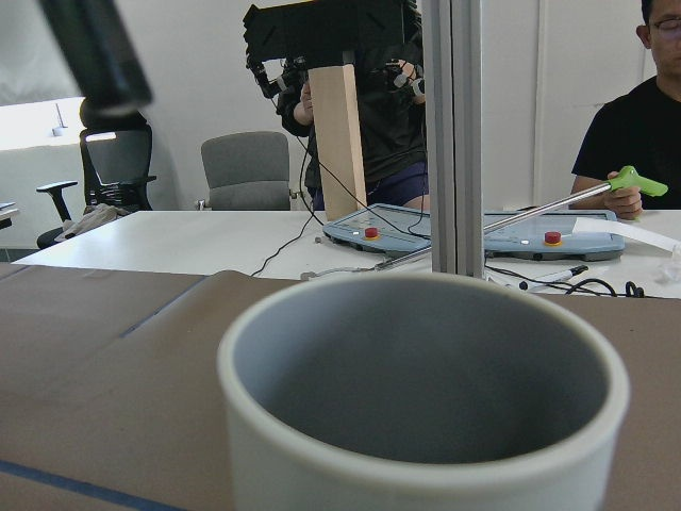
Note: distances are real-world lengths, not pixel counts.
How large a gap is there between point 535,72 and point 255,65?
4.685 feet

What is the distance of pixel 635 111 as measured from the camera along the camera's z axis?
4.314 ft

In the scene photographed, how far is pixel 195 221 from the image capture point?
4.888 feet

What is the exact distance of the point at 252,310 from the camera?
12.2cm

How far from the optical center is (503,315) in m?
0.132

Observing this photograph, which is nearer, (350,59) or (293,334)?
(293,334)

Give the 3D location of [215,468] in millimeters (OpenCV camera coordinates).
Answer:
(-102, 173, 395)

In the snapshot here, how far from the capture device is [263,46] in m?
1.237

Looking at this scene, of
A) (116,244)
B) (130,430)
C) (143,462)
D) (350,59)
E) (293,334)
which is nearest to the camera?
(293,334)

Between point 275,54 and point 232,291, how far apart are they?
75.6 cm

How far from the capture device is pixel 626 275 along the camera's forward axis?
847mm

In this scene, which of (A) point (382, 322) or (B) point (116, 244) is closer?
(A) point (382, 322)

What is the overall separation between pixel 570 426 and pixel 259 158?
2389 millimetres

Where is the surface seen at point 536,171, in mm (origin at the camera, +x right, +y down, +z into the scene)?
(927, -389, 2340)

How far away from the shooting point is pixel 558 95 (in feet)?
7.235

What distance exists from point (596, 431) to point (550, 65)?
7.917 feet

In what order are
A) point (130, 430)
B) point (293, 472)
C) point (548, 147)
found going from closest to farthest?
point (293, 472), point (130, 430), point (548, 147)

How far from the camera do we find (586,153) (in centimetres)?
141.3

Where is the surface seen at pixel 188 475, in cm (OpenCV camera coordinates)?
(-12.2, 17.7, 39.2)

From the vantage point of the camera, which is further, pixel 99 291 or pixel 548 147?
pixel 548 147

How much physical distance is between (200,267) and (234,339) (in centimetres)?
103.6

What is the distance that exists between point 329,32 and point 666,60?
2.756 ft

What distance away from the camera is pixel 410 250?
98.6cm
